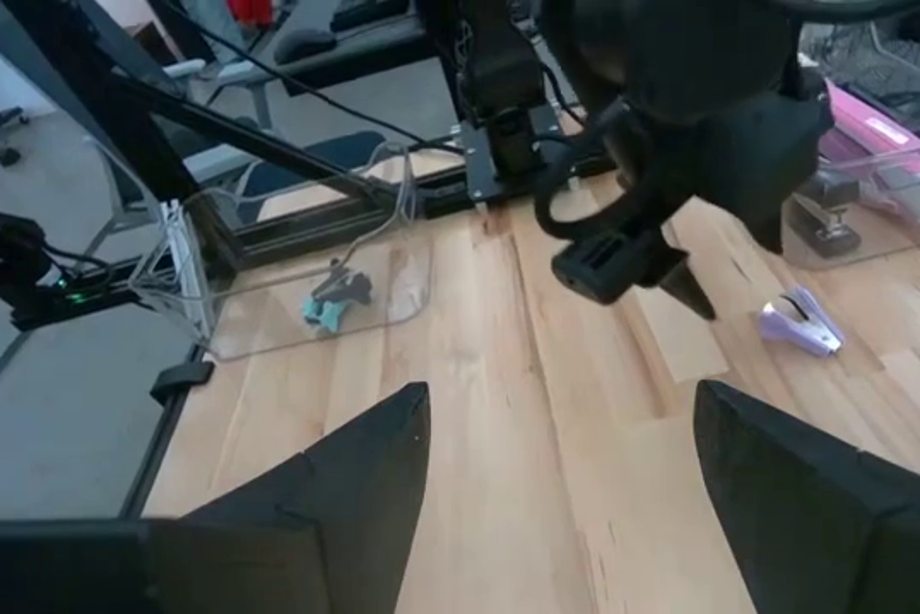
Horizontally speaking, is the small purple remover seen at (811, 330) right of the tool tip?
Yes
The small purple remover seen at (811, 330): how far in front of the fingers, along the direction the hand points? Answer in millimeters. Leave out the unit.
273
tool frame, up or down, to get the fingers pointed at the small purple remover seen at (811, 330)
down
